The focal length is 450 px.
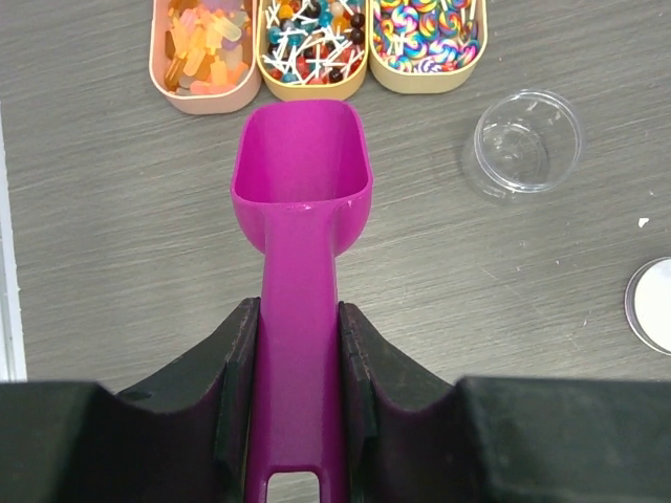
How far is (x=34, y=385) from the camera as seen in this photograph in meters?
0.03

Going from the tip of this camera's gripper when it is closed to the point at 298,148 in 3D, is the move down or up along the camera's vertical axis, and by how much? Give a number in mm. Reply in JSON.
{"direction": "up", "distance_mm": 72}

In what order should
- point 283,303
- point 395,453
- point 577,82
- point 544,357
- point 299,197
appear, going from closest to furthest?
1. point 395,453
2. point 283,303
3. point 299,197
4. point 544,357
5. point 577,82

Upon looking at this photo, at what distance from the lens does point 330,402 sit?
0.10m

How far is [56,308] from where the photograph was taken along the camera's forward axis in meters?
0.42

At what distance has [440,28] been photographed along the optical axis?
1.420ft

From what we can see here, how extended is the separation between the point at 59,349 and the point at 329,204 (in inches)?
15.08

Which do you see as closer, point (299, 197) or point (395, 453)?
point (395, 453)

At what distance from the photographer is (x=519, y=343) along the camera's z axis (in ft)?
1.32

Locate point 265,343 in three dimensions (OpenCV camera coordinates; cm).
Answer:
(-1.8, 2.3, 11.4)

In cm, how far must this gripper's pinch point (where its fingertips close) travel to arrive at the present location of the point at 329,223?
3.0

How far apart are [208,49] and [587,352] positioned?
0.44m

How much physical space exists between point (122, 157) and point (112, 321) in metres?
0.16

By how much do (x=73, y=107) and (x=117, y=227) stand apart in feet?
0.47

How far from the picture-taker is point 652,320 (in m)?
0.39

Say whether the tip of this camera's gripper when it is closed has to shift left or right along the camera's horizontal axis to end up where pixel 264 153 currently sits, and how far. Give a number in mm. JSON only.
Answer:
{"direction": "left", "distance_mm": 24}

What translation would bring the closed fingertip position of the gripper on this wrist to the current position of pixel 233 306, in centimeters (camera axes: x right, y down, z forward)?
(-8.3, 3.2, 26.7)

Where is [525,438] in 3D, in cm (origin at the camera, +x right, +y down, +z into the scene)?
(1.3, 1.3, 3.3)

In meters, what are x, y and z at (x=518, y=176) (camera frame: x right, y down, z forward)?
(0.166, -0.069, 0.426)

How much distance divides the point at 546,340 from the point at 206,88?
38.5 centimetres

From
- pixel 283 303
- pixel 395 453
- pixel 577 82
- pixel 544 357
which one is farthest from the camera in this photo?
pixel 577 82

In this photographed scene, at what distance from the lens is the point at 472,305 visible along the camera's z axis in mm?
410

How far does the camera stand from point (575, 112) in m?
0.43

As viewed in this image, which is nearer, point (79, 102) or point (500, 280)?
point (500, 280)

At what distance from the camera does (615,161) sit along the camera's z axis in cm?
42.6

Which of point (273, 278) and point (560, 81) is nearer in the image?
point (273, 278)

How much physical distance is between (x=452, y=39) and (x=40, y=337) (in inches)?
19.25
